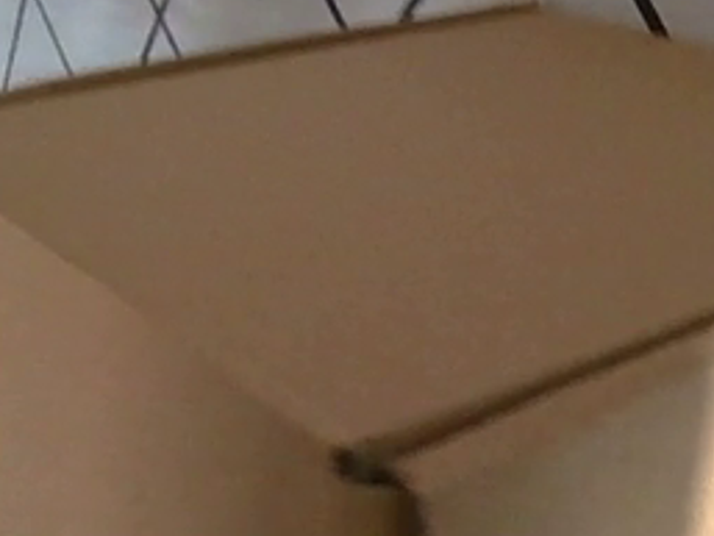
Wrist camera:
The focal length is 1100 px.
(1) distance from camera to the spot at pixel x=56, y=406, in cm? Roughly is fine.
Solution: Depth: 14cm.
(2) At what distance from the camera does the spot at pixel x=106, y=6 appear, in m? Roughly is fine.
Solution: Its depth is about 0.50m.
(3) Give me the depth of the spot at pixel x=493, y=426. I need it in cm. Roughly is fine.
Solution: 10cm or so.
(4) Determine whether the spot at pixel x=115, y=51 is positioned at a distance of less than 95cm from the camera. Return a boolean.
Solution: true
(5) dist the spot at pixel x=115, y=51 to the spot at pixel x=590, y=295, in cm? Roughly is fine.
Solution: About 41cm.
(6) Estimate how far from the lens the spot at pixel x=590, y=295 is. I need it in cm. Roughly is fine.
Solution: I'd estimate 12cm.
